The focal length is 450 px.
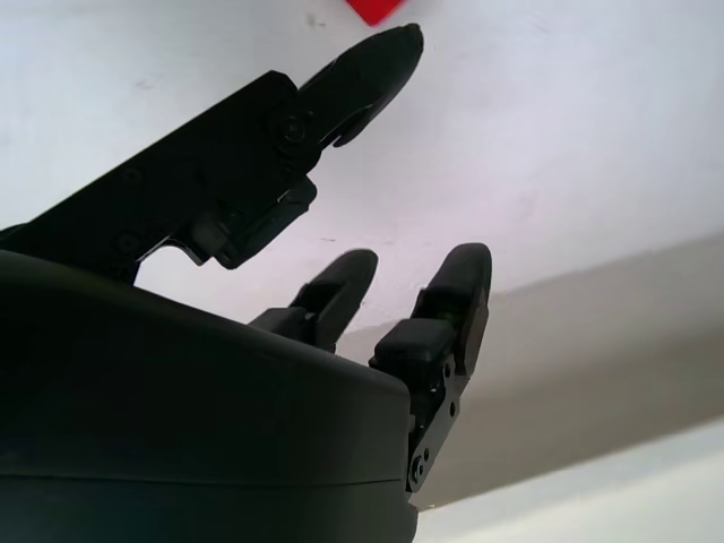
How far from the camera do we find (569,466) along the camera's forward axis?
0.56 metres

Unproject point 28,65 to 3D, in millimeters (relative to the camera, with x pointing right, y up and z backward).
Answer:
(-185, 112, -238)

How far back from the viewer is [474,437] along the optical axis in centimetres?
71.2

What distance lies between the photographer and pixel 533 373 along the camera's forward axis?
0.75 meters

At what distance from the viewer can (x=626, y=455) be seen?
0.56 meters

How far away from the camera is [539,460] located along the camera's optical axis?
69.3 centimetres

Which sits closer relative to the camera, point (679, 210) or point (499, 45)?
point (499, 45)

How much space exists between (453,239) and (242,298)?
24.9 centimetres

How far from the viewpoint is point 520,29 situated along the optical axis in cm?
29.7

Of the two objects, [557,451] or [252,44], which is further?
[557,451]

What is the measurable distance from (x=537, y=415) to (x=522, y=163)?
18.39 inches

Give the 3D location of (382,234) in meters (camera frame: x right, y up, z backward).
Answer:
(0.012, 0.040, -0.468)

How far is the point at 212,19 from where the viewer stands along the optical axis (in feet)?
0.79

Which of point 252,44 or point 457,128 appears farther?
point 457,128

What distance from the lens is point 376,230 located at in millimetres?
458

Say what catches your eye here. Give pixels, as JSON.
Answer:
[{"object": "red block", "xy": [386, 8]}]

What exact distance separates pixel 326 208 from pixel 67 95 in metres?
0.21

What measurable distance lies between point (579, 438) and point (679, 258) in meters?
0.34
